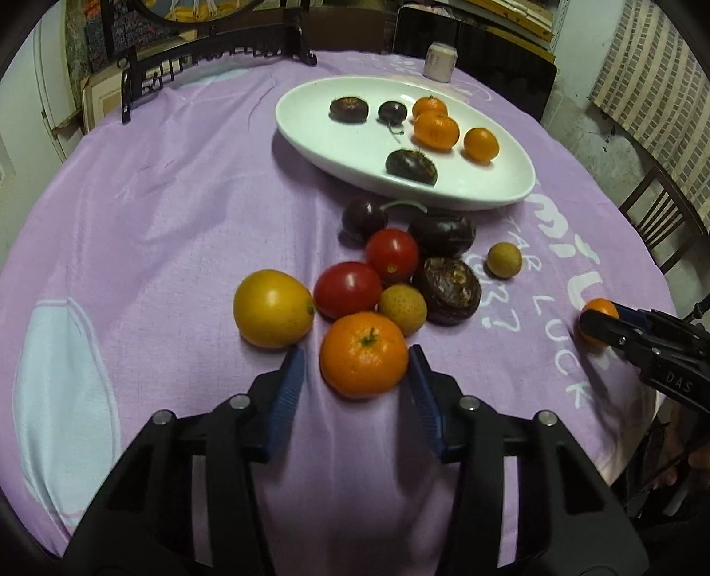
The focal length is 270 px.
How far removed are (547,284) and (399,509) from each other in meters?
0.18

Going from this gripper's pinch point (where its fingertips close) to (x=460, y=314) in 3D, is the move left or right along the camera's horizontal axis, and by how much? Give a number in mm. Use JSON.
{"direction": "right", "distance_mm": 55}

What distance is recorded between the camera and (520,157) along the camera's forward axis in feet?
0.74

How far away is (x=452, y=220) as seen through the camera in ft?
0.47

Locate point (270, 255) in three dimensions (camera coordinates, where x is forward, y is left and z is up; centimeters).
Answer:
(15.1, 4.8, 1.5)

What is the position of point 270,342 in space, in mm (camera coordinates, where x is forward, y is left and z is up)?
(107, 35, -25)

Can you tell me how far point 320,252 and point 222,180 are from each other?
10.7 cm

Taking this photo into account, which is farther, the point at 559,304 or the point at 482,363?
the point at 559,304

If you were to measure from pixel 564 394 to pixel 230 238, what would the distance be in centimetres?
23.2

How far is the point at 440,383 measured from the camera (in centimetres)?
8.8

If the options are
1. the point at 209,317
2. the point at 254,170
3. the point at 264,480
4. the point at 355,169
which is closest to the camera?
the point at 264,480

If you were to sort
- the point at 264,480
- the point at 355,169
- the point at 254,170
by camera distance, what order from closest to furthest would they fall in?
the point at 264,480
the point at 355,169
the point at 254,170

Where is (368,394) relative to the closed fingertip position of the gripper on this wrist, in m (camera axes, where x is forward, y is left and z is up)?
(-0.026, -0.006, -0.011)

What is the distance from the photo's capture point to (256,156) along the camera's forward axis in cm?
20.5

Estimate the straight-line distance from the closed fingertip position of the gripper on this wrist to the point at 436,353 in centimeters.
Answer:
4.4

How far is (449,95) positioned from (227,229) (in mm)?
442

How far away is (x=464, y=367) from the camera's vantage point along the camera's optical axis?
0.13m

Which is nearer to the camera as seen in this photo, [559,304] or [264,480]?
[264,480]

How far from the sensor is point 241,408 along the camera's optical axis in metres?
0.07

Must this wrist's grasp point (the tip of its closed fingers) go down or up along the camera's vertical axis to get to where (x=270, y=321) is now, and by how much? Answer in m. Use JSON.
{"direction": "up", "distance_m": 0.019}

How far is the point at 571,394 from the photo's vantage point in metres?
0.12

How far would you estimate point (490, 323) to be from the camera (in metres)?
0.15

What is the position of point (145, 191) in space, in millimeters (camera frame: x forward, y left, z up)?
(170, 177, 76)

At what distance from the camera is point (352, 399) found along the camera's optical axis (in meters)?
0.12

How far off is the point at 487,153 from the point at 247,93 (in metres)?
0.33

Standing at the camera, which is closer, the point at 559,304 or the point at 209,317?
the point at 209,317

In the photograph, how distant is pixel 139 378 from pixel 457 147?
326 millimetres
